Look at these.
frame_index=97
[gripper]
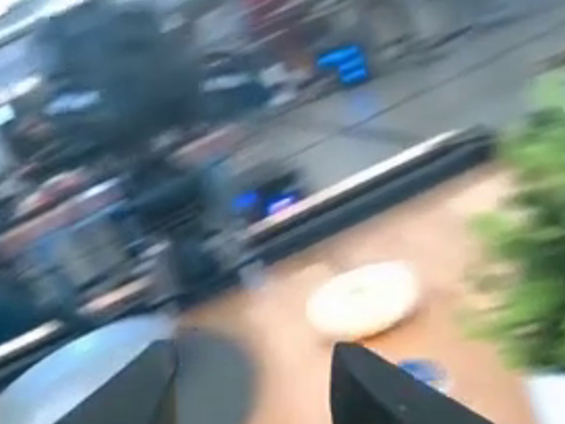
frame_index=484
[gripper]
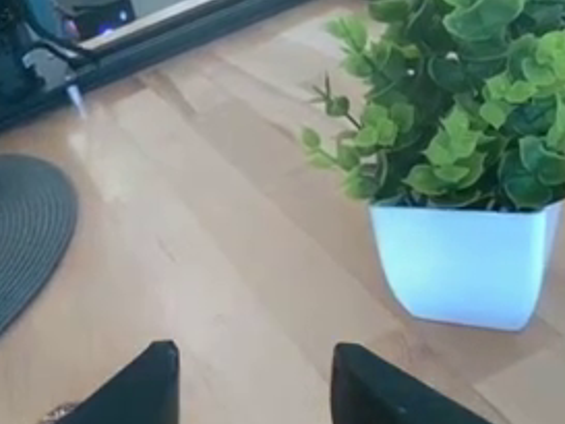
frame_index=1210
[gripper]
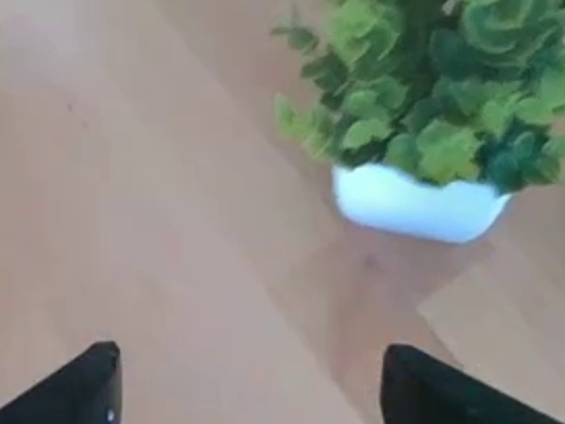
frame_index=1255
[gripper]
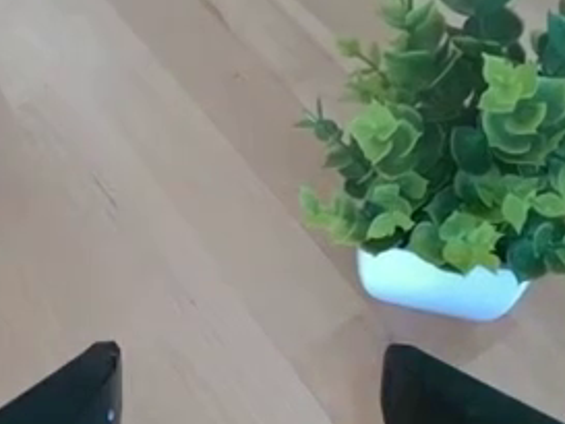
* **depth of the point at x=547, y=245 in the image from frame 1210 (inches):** 12.1
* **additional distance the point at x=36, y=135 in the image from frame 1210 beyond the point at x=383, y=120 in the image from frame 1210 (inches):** 5.3
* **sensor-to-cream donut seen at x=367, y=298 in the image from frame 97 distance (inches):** 22.6
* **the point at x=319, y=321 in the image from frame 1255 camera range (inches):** 12.5
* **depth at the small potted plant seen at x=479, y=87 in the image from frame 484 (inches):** 9.6
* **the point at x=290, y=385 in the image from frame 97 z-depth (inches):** 19.5
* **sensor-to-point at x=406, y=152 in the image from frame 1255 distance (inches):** 8.2
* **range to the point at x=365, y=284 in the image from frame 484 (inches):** 13.4
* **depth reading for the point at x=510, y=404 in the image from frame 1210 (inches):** 3.4
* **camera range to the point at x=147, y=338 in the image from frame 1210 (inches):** 11.6
